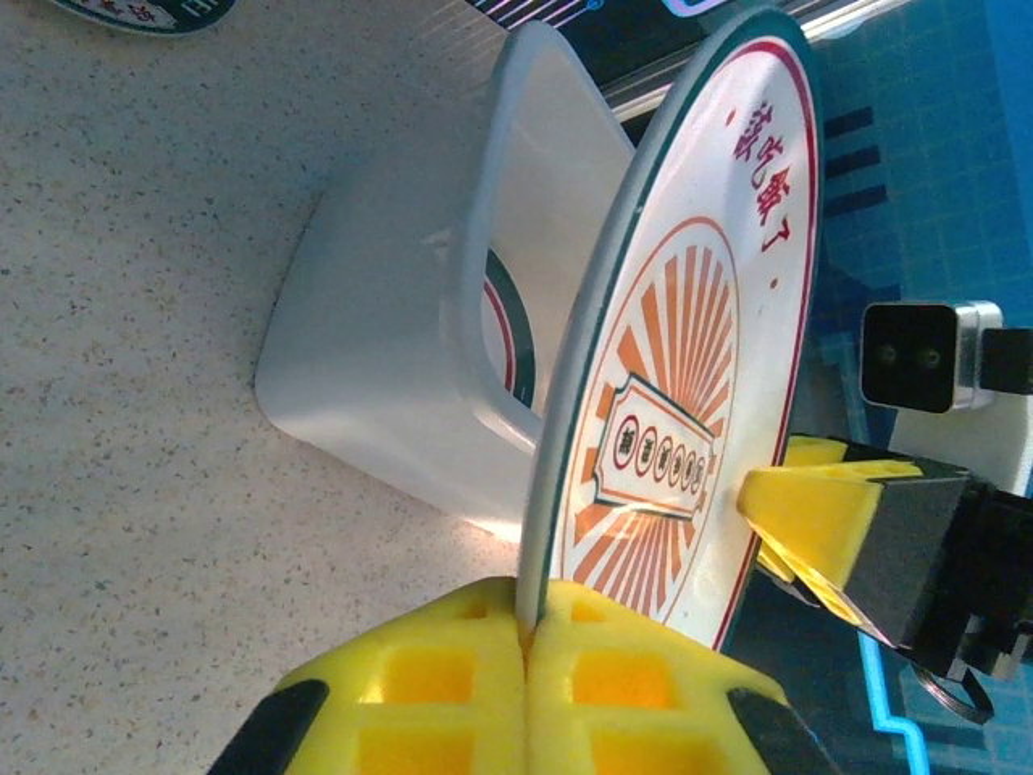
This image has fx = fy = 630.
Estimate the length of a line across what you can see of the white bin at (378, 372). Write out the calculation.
Real span ≈ 25.4 cm
Opposite edges: (379, 476), (511, 35)
Apparent span = √((511 - 379)² + (476 - 35)²) = 460 px
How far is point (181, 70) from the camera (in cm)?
34.7
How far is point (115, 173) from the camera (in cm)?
31.0
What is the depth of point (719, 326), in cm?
16.4
